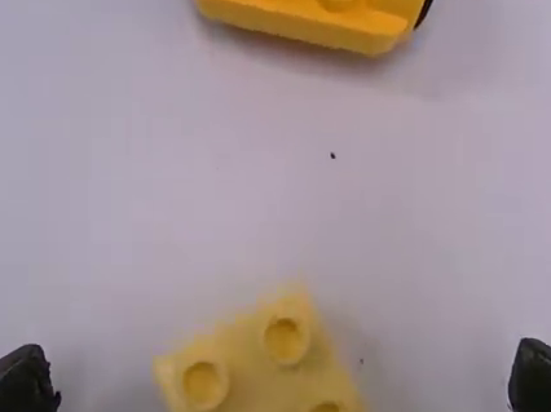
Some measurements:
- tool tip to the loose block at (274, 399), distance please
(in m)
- 0.005m
